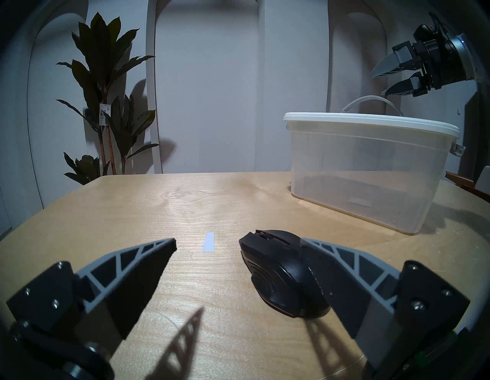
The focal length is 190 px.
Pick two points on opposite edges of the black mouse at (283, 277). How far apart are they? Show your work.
Real span ≈ 9.6 cm
Endpoints: (263, 230), (300, 317)
Span in pixels = √((300 − 263)² + (317 − 230)²) = 95 px
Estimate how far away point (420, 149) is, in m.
0.202
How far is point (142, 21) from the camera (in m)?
0.994
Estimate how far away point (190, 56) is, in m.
1.284
